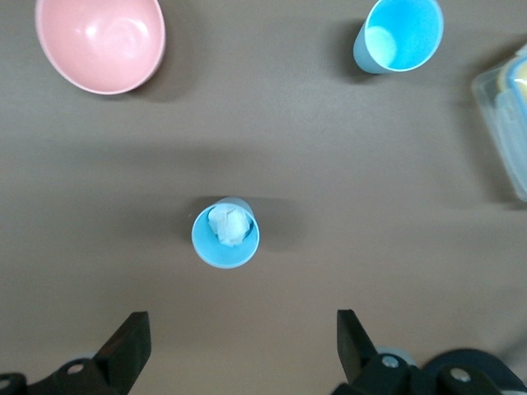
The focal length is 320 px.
How far is the pink bowl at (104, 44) in front of your fingers, counting only the direction they point?
23.7 centimeters.

fingertips to the brighter blue cup at (220, 255), forward component along the gripper's axis only?
22.3 centimeters.

sideways and vertical correction to aim the gripper at the pink bowl?
17.6 centimeters left, then 21.6 centimeters up.

